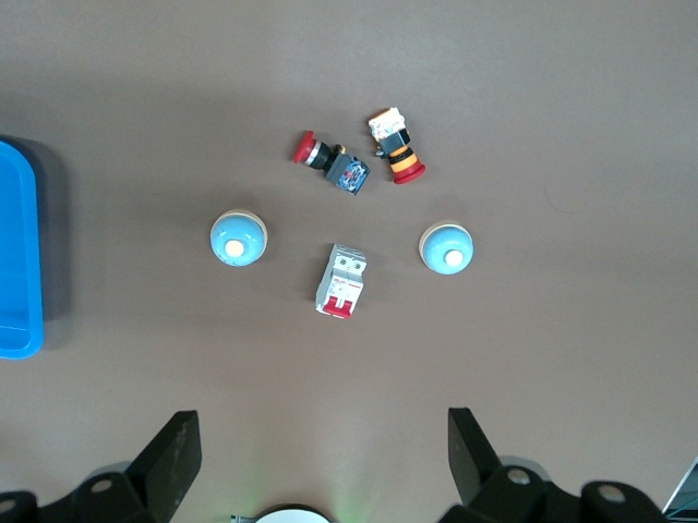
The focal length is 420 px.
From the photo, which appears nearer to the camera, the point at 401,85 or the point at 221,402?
the point at 401,85

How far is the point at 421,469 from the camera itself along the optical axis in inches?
26.57

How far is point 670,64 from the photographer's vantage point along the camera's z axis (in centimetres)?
46.0

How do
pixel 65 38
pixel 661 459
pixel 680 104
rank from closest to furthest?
1. pixel 65 38
2. pixel 680 104
3. pixel 661 459

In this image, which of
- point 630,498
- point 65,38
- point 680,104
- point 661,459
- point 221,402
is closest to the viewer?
point 630,498

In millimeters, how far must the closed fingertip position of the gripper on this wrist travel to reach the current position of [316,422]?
491

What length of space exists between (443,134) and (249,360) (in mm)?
379

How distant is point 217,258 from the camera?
1.670 feet

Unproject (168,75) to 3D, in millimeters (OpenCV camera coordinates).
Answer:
(-187, -192, 428)

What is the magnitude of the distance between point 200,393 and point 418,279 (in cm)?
34.0

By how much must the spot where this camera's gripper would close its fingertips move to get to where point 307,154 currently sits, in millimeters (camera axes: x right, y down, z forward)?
(-36, -174, 277)

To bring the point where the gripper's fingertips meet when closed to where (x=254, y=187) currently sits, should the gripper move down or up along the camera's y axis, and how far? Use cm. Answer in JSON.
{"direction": "up", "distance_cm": 14.5}

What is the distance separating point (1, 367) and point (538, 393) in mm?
745

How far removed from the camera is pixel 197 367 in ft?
1.863

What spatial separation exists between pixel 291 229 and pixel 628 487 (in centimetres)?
43.8

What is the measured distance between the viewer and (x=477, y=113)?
18.34 inches

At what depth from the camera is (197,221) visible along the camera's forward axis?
1.607 ft

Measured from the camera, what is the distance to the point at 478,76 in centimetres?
45.1

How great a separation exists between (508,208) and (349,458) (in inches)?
17.38

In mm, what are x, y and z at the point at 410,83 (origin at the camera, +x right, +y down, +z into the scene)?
(63, -192, 448)

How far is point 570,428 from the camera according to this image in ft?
2.183

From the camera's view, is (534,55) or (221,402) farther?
(221,402)

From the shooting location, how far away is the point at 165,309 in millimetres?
531

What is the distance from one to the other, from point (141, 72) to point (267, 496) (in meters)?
0.626

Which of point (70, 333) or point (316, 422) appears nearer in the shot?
point (70, 333)

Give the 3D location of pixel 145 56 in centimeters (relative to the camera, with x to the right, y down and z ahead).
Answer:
(-20.6, -20.8, 41.9)

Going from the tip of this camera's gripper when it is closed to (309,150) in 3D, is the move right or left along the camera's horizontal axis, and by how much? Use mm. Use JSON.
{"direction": "left", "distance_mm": 33}
